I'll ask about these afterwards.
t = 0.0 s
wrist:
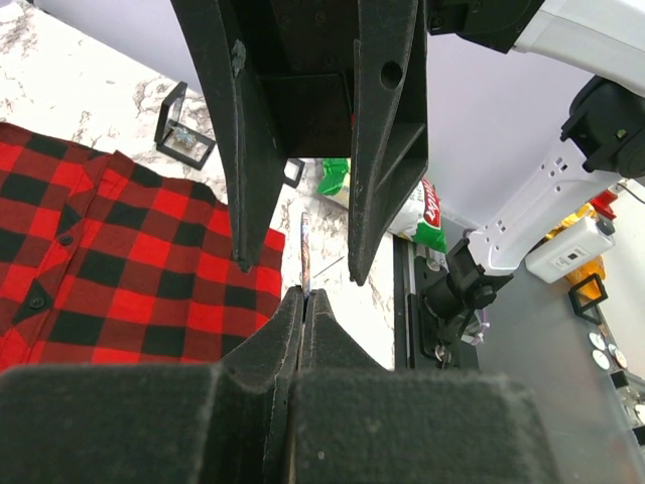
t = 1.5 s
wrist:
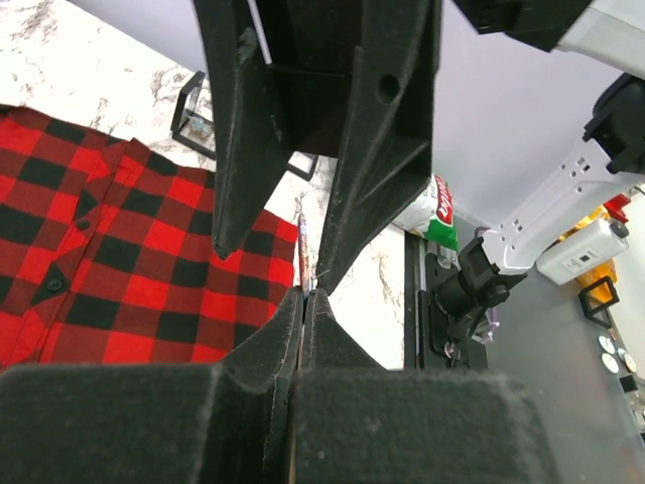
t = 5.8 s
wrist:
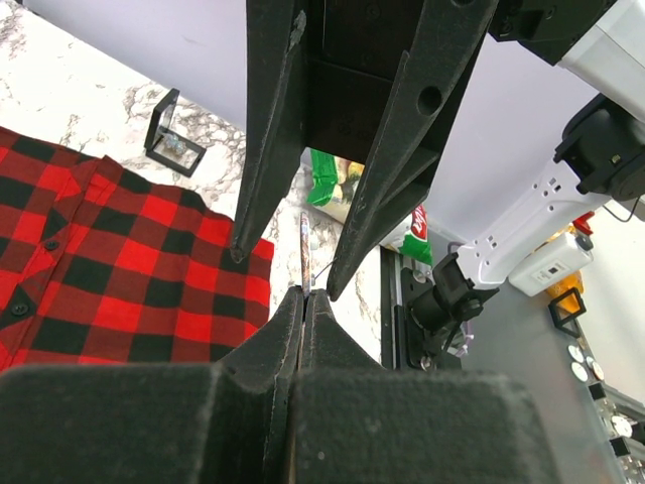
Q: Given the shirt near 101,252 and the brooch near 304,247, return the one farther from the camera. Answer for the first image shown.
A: the shirt
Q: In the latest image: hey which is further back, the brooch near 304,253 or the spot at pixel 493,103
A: the spot at pixel 493,103
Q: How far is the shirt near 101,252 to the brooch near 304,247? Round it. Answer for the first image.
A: approx. 37 cm
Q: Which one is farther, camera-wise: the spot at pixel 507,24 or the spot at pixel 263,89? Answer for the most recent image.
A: the spot at pixel 507,24
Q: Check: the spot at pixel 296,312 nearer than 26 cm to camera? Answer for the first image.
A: yes
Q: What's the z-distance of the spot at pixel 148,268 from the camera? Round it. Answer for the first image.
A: approx. 45 cm
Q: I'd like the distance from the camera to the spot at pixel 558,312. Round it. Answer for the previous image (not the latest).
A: approx. 84 cm
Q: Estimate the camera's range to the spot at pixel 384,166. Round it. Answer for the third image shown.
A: approx. 14 cm
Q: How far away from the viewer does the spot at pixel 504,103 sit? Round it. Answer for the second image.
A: approx. 71 cm
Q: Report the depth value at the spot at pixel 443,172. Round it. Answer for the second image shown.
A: approx. 82 cm
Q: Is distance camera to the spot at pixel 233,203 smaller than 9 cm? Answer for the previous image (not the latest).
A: no
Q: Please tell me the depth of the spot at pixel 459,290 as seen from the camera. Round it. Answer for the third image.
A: approx. 56 cm
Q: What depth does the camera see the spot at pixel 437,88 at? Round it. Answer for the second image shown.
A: approx. 70 cm
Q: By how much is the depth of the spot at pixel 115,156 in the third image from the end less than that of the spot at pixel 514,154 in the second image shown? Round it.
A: 28 cm
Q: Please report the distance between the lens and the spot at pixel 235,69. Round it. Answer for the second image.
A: approx. 16 cm
